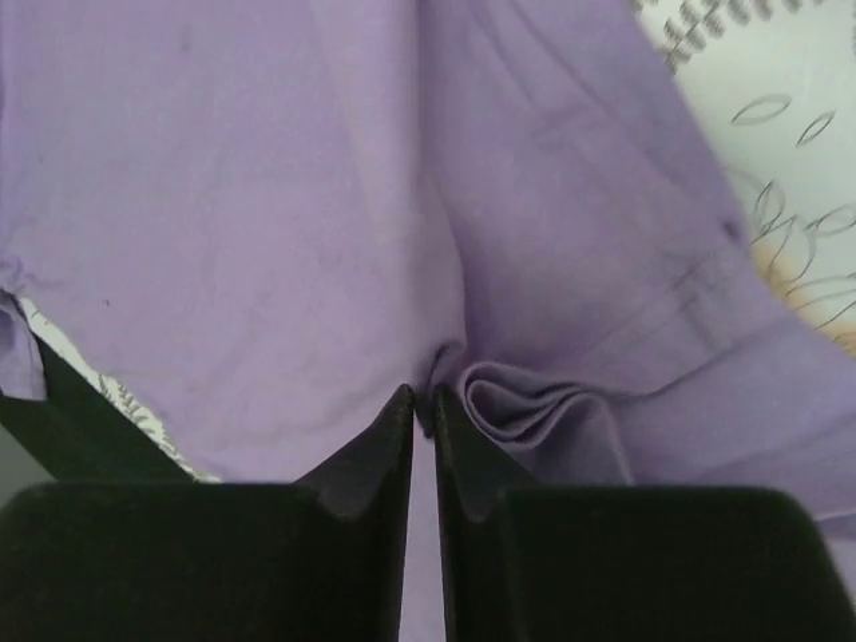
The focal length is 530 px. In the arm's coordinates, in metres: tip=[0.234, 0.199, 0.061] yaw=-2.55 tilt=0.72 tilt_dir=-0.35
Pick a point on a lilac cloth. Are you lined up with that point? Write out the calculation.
Lilac cloth: at (284, 210)
Going straight down, the gripper lands at: (464, 361)
Gap right in the image ≈ -0.090 m
Gap up in the image ≈ 0.044 m
Image right, in the arm's axes = (cos(yaw), sin(yaw)) = (cos(-2.55), sin(-2.55)) = (-0.830, -0.558)
Image up, in the arm's axes = (-sin(yaw), cos(yaw)) = (0.558, -0.830)
Move = gap right * image right + gap up * image up = -0.090 * (-0.830, -0.558) + 0.044 * (0.558, -0.830) = (0.099, 0.014) m
New position = tip + move = (0.234, 0.199) + (0.099, 0.014) = (0.333, 0.213) m
Length of the move = sqrt(0.099^2 + 0.014^2) = 0.100 m
Lined up (within 0.02 m)? 0.100 >= 0.02, so no
